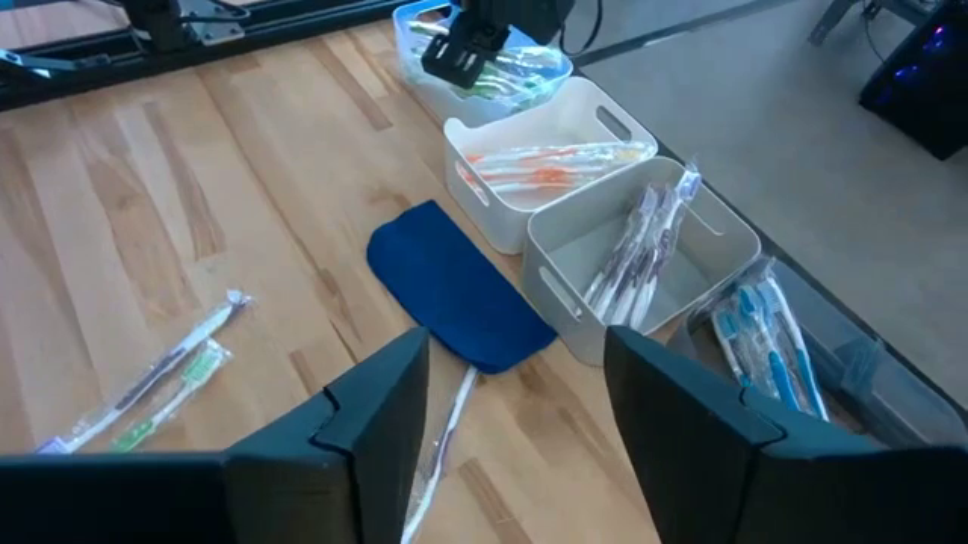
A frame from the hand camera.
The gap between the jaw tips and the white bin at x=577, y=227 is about 16.0 inches.
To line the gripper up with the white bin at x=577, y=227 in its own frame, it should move 3.4 inches to the right and 3.2 inches down.
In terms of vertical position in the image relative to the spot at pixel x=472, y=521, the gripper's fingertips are further up.
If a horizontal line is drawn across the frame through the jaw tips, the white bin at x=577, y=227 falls above it.
